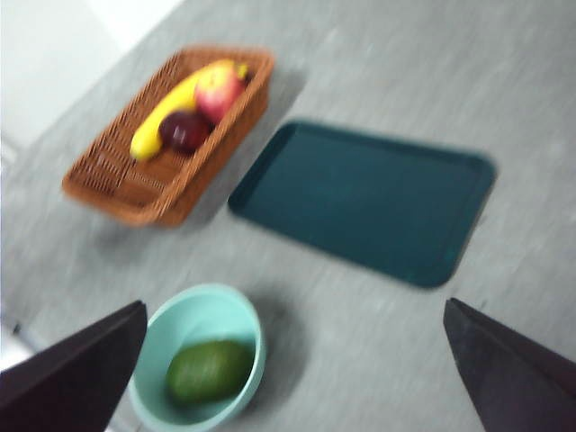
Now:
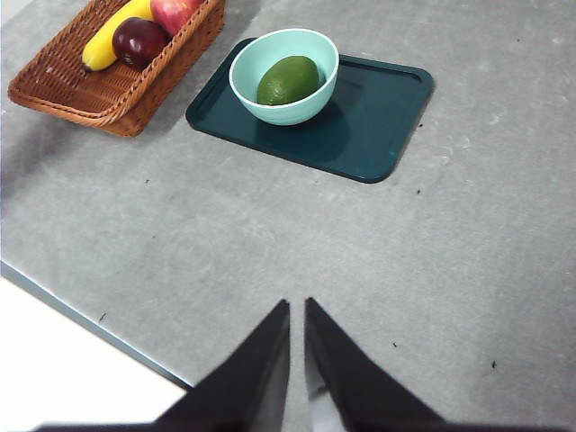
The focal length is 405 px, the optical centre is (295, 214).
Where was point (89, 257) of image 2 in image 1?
hidden
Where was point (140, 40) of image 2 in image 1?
[184, 131]
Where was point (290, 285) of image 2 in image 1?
[332, 416]
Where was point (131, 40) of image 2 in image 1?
[175, 131]
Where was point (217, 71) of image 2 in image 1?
[261, 154]
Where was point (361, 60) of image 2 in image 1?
[412, 142]
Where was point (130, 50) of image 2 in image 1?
[175, 141]
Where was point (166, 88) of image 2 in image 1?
[211, 174]
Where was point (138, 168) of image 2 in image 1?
[179, 261]
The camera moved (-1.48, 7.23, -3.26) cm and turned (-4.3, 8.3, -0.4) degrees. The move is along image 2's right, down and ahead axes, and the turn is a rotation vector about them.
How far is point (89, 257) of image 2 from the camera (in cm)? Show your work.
In image 1: hidden, so can't triangulate
Estimated depth ≈ 42.9 cm
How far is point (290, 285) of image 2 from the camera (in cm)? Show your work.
In image 1: (332, 416)
Lens distortion: small
With the camera's turn undone = (332, 416) rotated by (4.3, -8.3, 0.4) degrees = (272, 379)
Parallax in y = 379 - 285 = 94 px
Pixels from centre = 379 - 214 = 165 px
Depth = (focal length * move down - pixels from centre * move ahead) / parallax = (405 * 7.23 - 165 * (-3.26)) / 94 = (2928.15 - (-537.9)) / 94 = 3466.05 / 94 = 36.9 cm
